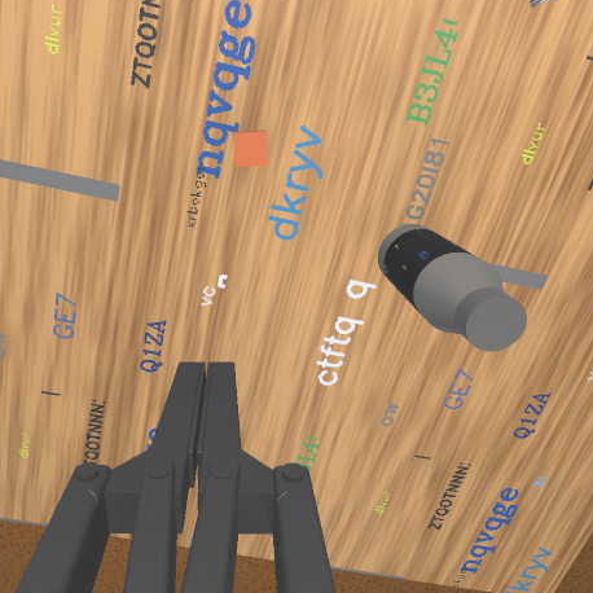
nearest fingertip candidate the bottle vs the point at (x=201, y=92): The bottle
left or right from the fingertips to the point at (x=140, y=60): Left
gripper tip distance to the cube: 18.6cm
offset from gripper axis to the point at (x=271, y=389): 3.7cm right, then 13.2cm down
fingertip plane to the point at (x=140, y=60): 19.5cm
